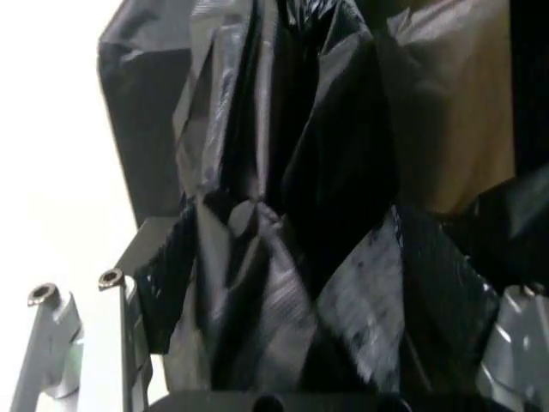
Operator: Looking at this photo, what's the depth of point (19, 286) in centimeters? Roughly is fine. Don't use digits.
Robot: Twenty centimetres.
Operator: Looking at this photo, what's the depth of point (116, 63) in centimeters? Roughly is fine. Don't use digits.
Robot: Seventeen centimetres.
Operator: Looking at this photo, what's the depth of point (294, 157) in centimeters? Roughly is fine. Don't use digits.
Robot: Eleven centimetres.
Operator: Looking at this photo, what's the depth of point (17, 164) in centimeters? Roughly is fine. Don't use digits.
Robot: Eighteen centimetres.
